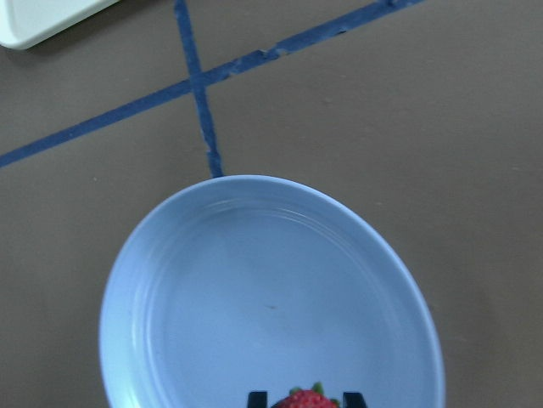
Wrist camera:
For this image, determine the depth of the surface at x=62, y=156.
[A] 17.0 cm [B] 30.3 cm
B
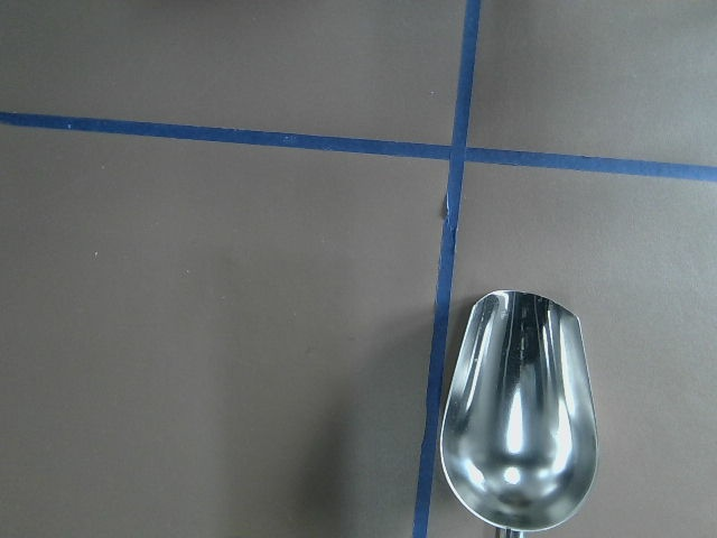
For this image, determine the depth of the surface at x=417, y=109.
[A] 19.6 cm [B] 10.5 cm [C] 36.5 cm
C
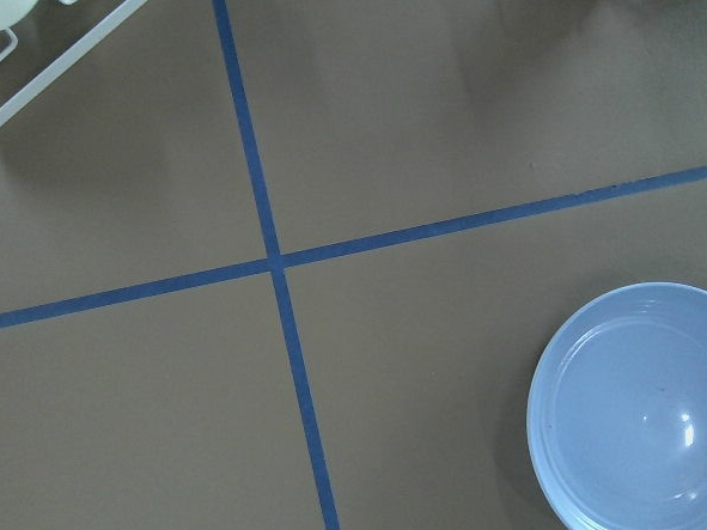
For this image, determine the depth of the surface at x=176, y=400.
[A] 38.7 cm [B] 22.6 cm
A
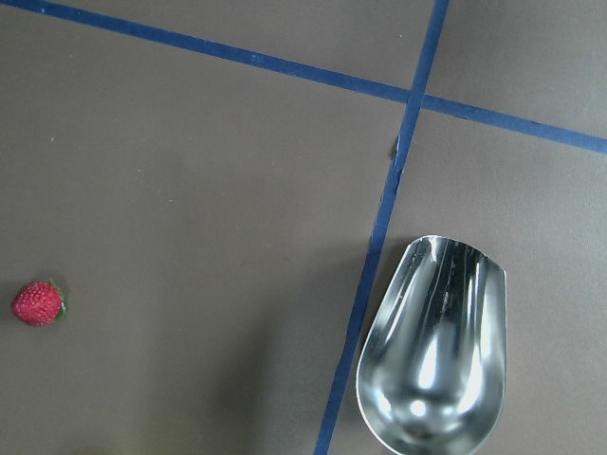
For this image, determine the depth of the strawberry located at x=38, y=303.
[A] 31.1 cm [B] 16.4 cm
A
